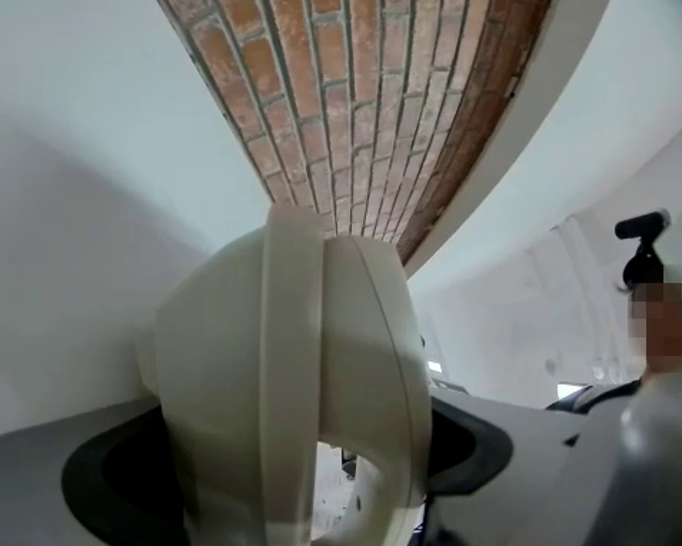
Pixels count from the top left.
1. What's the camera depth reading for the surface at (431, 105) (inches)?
17.5 in
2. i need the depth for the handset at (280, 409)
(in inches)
2.0 in
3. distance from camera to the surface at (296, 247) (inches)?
2.5 in
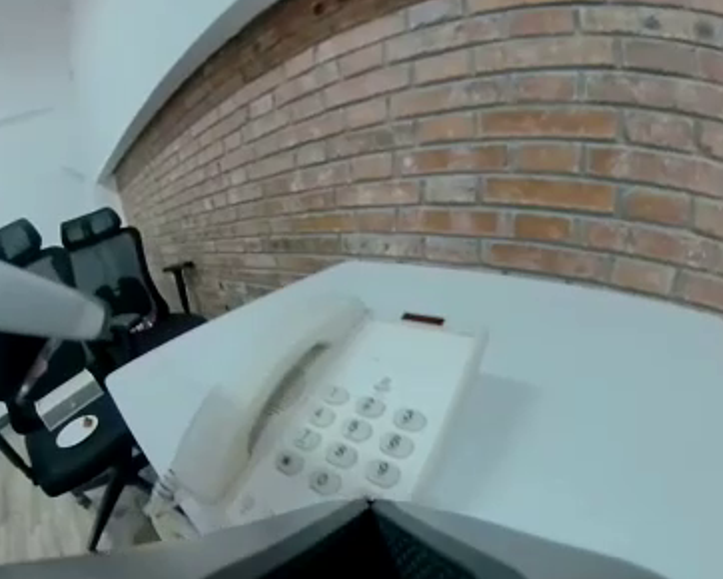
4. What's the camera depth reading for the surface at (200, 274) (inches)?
58.4 in
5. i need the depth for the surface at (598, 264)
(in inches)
17.7 in
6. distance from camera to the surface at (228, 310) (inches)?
55.6 in
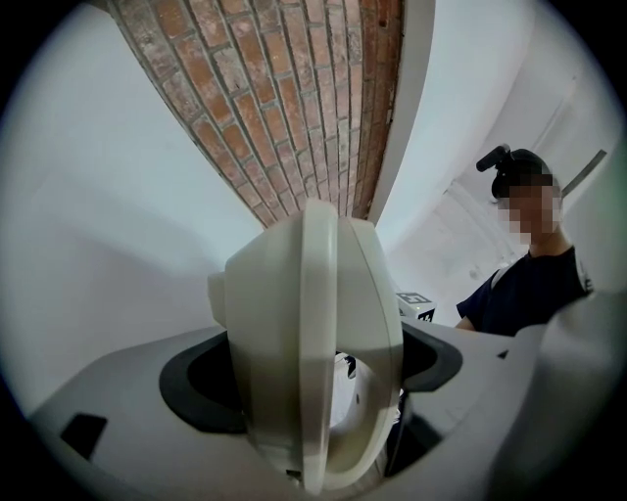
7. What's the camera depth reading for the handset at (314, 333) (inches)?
2.2 in
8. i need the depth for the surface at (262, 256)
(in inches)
2.7 in
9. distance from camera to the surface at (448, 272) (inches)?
94.2 in
